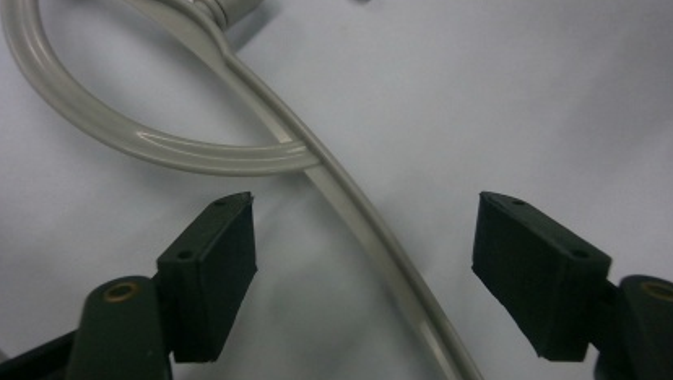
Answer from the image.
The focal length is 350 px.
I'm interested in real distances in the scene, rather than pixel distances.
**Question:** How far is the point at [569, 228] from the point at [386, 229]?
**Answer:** 7.2 centimeters

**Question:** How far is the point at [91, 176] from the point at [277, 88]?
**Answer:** 7.1 centimeters

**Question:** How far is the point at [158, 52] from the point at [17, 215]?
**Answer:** 7.3 centimeters

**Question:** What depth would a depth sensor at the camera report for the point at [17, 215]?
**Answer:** 11.3 centimeters

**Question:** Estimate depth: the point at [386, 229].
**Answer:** 11.7 centimeters

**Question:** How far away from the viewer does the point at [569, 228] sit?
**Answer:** 13.1 centimeters

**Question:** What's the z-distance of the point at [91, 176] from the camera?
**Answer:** 11.9 centimeters

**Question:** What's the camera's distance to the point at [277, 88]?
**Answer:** 13.4 centimeters

